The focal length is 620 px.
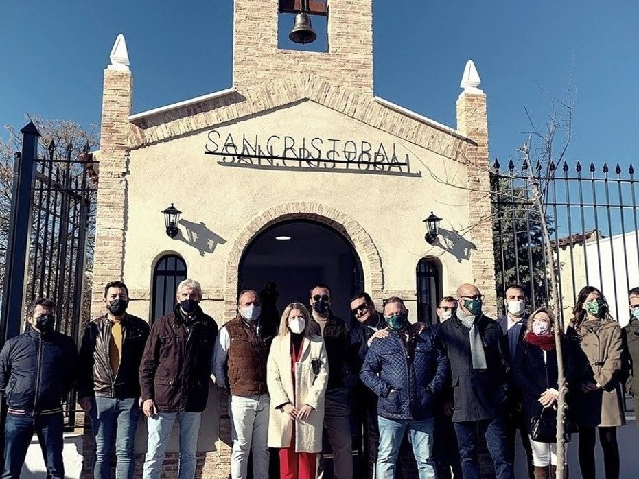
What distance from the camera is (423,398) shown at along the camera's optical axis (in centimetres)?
552

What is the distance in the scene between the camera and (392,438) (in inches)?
220

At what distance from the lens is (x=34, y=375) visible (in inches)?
227

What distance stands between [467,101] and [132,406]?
19.2 ft

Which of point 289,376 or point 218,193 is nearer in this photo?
point 289,376

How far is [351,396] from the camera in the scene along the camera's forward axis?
6.44 meters

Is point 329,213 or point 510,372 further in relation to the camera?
point 329,213

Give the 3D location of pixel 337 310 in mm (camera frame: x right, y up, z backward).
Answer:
(377, -1485, -12957)

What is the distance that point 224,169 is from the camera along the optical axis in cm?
785

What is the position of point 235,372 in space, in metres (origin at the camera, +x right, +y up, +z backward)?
(-0.78, -1.25, -5.85)

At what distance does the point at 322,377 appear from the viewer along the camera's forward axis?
574 cm

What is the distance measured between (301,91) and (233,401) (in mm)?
4237

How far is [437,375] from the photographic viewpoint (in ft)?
18.5

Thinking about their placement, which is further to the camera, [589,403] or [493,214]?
[493,214]

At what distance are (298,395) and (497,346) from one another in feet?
6.31

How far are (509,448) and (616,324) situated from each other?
62.7 inches

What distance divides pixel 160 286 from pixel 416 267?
3.24 metres

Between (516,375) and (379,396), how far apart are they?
132 cm

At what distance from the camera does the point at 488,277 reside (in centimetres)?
806

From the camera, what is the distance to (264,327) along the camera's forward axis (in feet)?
20.1

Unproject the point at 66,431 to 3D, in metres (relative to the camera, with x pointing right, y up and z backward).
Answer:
(-3.09, -2.35, -7.71)
